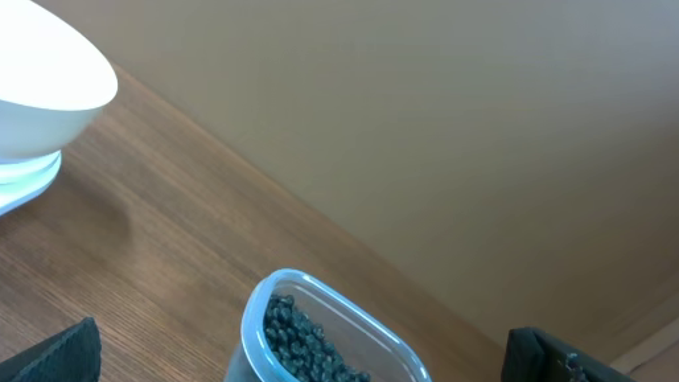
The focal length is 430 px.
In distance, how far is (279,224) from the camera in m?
0.536

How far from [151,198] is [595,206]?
58.3 centimetres

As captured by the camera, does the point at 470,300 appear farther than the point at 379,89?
Yes

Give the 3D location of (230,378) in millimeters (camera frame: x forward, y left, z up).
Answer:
(285, 74, -127)

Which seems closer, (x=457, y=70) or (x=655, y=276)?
(x=457, y=70)

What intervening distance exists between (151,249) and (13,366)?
30.9 cm

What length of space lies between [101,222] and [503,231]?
534 mm

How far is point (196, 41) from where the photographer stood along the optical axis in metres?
0.571

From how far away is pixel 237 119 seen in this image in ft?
1.991

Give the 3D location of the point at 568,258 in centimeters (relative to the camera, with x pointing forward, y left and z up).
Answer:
(65.5, -33.7, -9.9)

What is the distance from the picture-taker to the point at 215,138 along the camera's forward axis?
0.606 m

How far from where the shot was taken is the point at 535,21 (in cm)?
54.2

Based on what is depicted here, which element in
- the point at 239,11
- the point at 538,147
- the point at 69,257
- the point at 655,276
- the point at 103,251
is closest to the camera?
the point at 69,257

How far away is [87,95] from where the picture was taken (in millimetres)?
312

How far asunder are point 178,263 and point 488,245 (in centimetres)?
46.3

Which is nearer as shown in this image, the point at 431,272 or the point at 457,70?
the point at 457,70

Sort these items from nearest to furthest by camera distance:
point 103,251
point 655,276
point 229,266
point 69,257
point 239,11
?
point 69,257, point 103,251, point 229,266, point 239,11, point 655,276

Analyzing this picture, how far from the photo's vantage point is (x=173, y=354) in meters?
0.291

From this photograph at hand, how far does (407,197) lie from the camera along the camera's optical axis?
63.5 cm

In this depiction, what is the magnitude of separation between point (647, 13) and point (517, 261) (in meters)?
0.356

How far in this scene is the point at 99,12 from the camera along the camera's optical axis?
56.4 cm

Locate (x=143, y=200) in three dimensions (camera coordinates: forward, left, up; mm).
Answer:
(396, 188, -9)

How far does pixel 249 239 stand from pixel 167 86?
0.928ft
